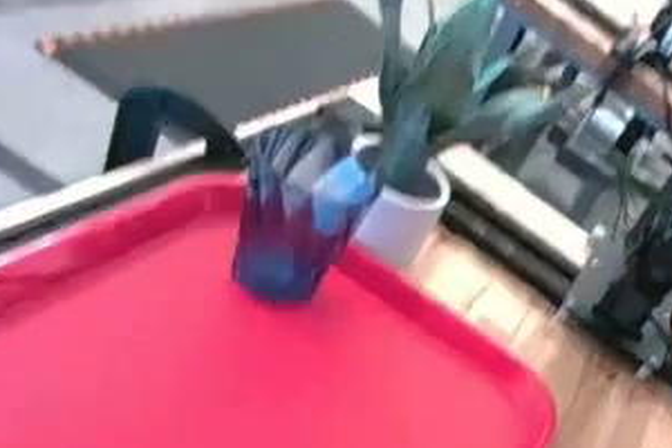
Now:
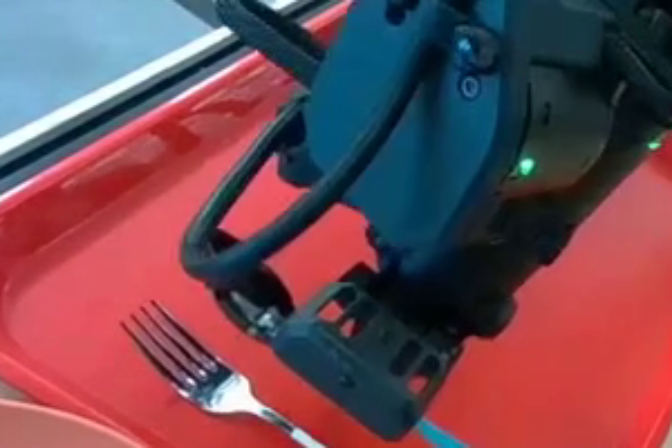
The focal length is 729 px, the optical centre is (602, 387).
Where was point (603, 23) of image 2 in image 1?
moved
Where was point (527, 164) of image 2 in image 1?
moved
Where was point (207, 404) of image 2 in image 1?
out of view
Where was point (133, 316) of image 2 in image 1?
out of view
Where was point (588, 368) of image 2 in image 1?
out of view
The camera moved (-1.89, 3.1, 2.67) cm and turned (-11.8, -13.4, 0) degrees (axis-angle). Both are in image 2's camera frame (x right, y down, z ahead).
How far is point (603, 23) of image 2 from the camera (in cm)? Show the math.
Match in image 1: it moved, so can't triangulate
Estimated depth ≈ 20.4 cm
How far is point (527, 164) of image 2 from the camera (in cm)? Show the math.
Match in image 1: it moved, so can't triangulate
Estimated depth ≈ 20.1 cm
